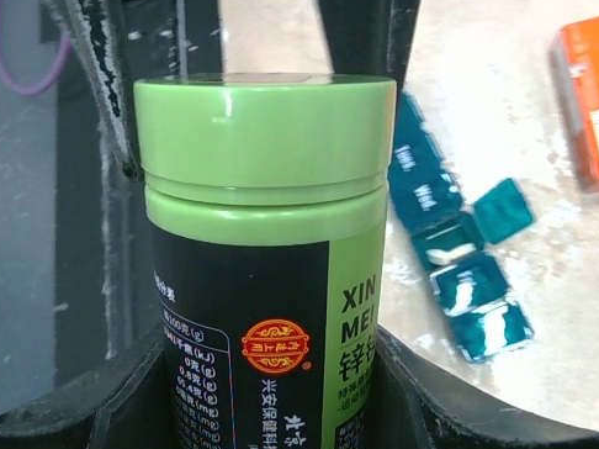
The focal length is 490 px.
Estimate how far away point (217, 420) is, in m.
0.10
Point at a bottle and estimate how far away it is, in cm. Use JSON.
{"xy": [265, 167], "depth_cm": 7.8}
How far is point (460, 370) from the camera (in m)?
0.30
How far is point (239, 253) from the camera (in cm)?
8.4
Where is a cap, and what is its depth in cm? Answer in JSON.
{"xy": [231, 137], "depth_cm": 7.7}
